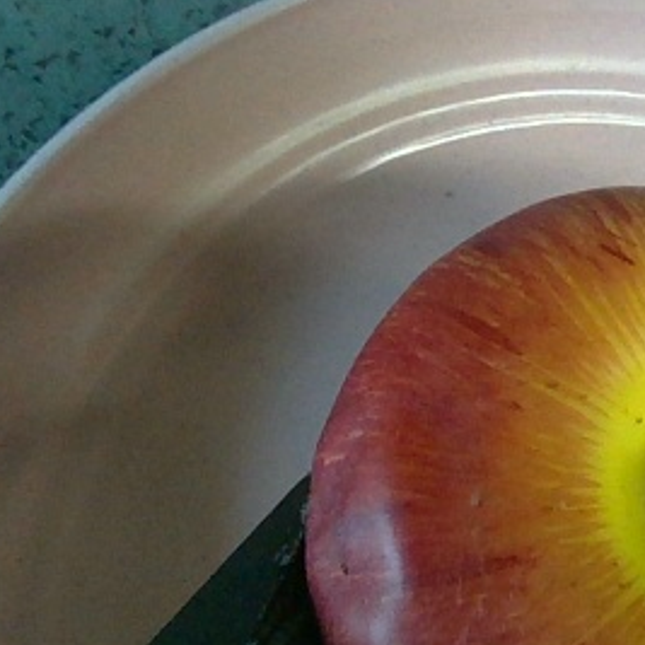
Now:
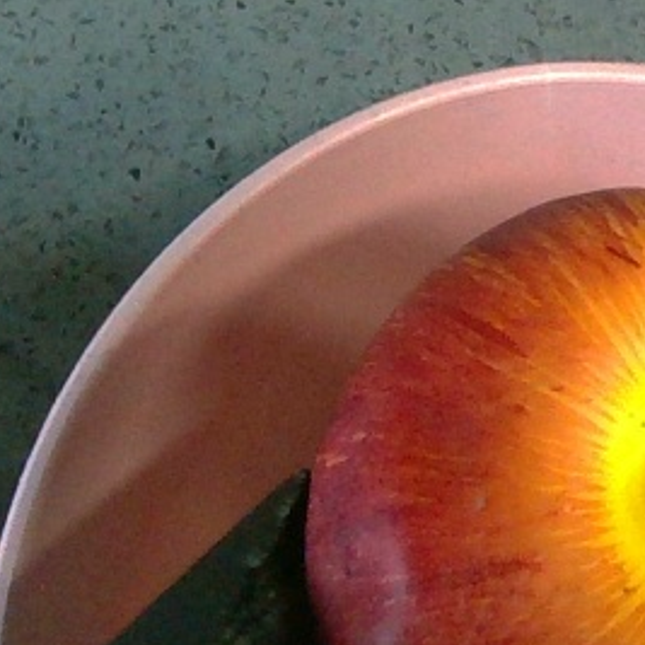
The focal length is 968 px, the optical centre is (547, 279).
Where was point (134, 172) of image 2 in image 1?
out of view
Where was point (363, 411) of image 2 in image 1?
on the gripper
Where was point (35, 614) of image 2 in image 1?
moved
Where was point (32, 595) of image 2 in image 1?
moved
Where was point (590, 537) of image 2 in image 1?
moved
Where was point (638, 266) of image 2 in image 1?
moved
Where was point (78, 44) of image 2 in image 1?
out of view
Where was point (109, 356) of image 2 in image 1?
moved
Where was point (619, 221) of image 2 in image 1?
moved
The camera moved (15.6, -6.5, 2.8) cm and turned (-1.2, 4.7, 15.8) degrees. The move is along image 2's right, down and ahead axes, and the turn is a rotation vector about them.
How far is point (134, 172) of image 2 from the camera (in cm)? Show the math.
Match in image 1: out of view, so can't triangulate
Depth: about 17.7 cm
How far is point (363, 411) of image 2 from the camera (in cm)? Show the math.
Match in image 1: it moves with the camera, so can't triangulate
Depth: about 8.2 cm
